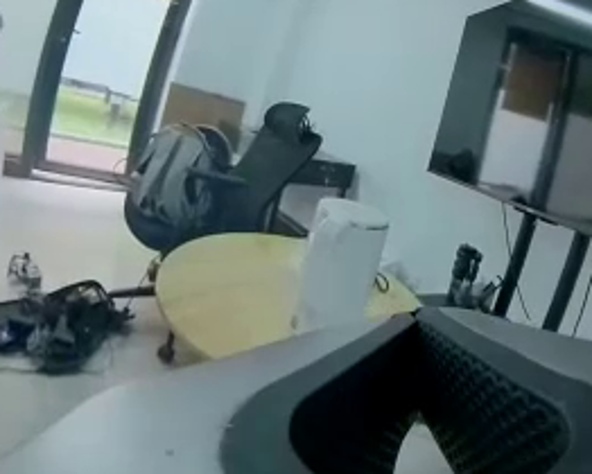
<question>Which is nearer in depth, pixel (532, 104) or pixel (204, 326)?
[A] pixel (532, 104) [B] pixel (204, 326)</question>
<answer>[B]</answer>
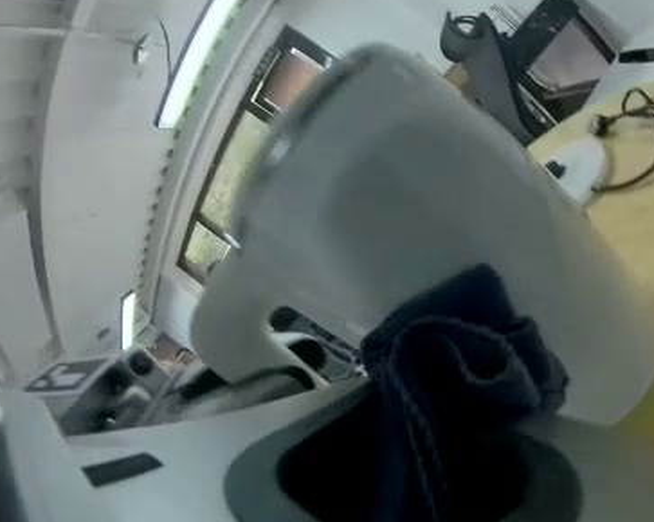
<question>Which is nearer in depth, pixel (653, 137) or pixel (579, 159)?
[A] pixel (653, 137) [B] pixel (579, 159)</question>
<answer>[A]</answer>
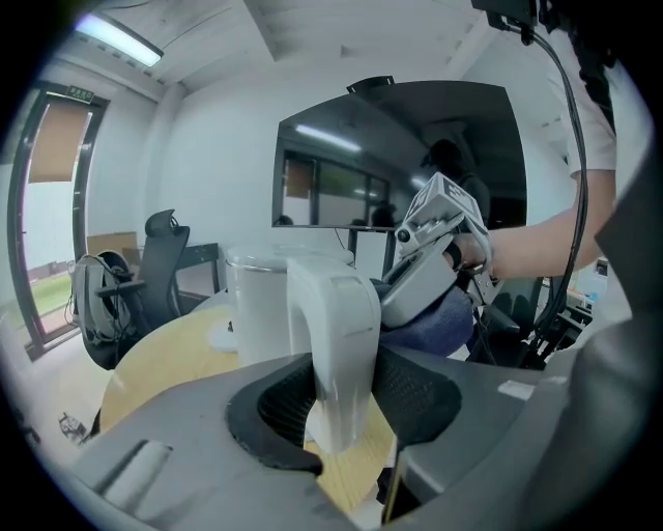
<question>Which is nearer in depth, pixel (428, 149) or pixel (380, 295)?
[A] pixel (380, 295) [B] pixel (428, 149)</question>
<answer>[A]</answer>
